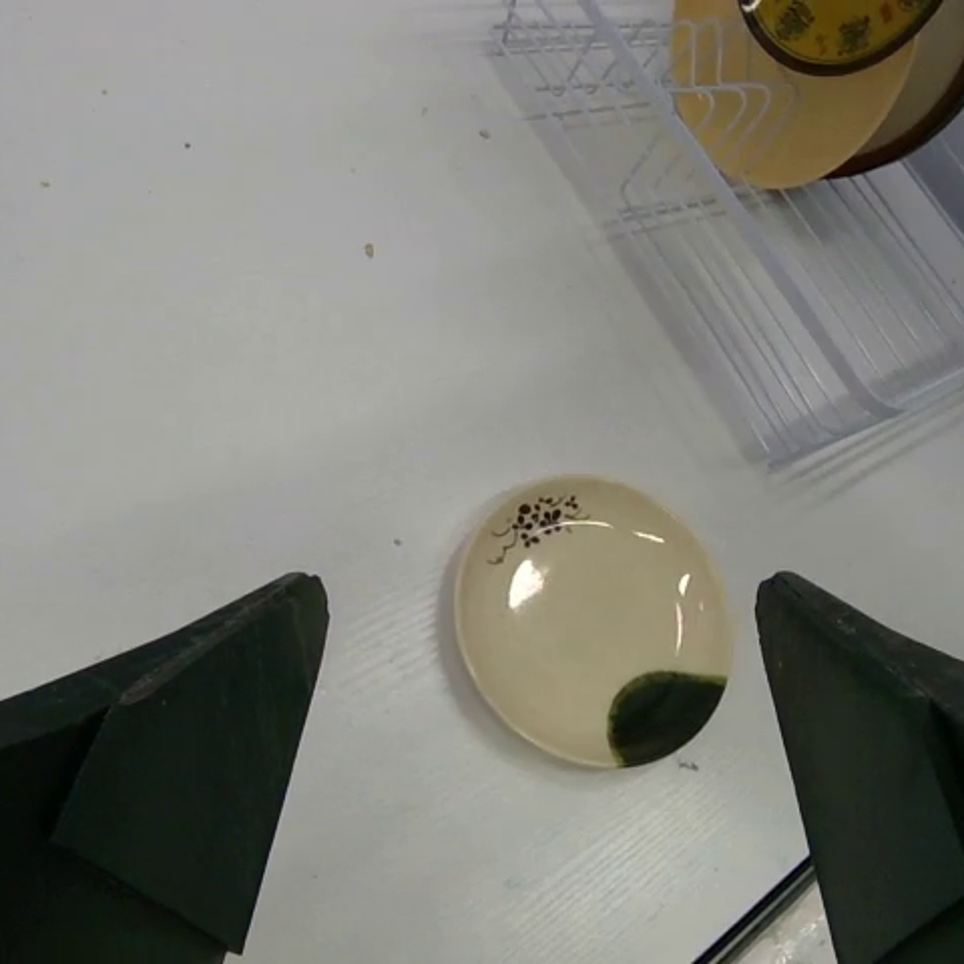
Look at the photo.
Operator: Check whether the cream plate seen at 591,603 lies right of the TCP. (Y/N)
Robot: Y
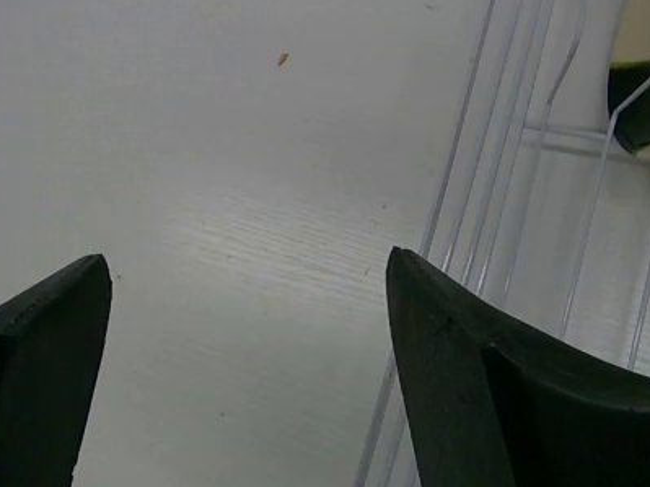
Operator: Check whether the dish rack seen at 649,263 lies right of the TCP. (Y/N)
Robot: Y
